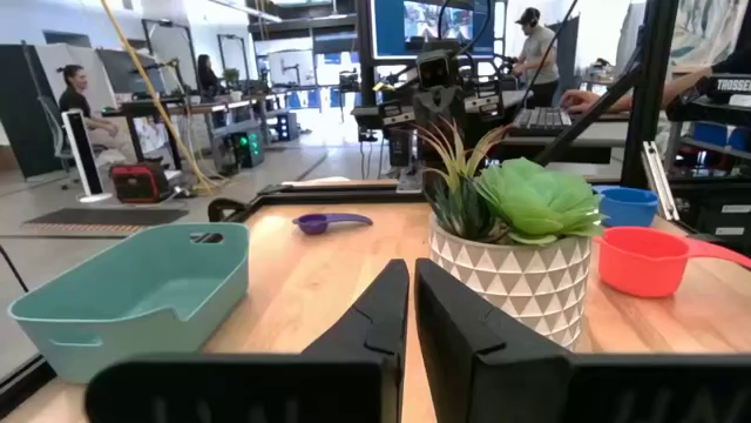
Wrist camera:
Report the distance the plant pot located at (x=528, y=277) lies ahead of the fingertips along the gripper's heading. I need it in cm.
The plant pot located at (x=528, y=277) is 13.1 cm ahead.

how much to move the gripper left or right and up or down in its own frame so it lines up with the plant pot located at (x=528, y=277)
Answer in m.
In the gripper's own frame, pointing the fingers straight at the plant pot located at (x=528, y=277) calls for a shift of 0.091 m to the right and 0.072 m down.

